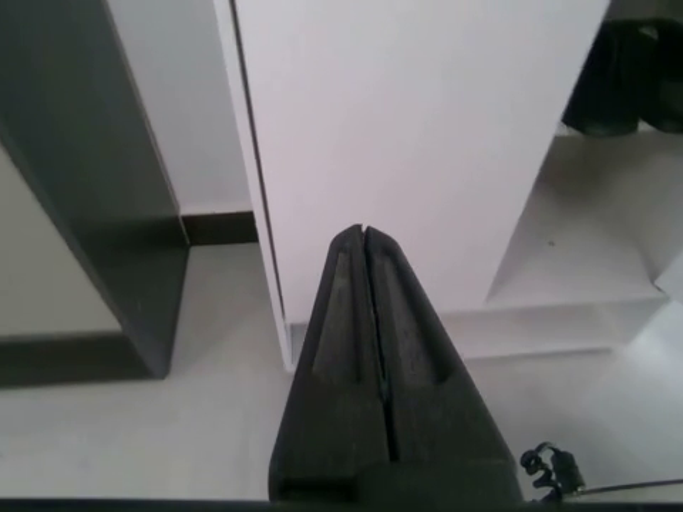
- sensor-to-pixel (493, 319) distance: 670 mm
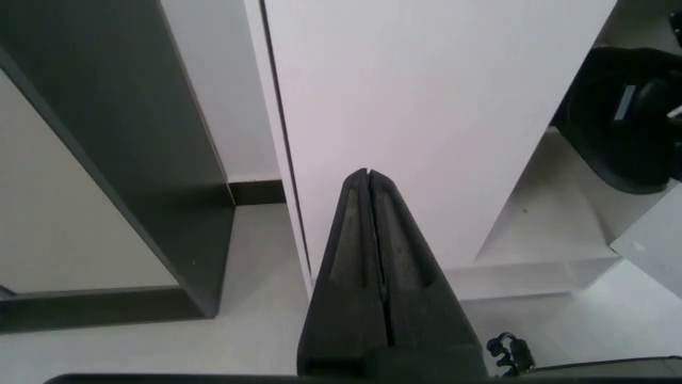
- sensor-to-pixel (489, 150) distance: 359 mm
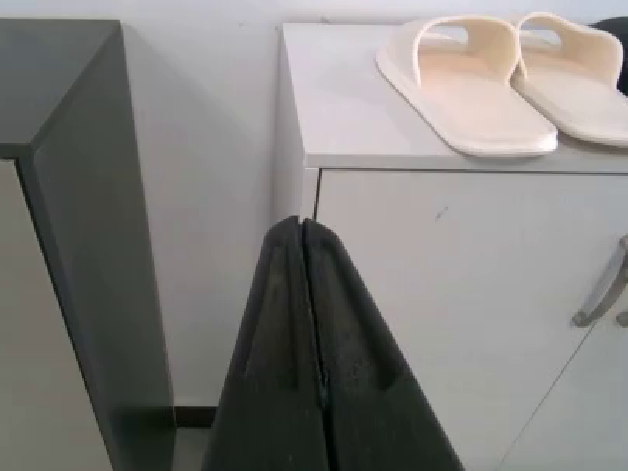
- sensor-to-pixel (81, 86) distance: 411 mm
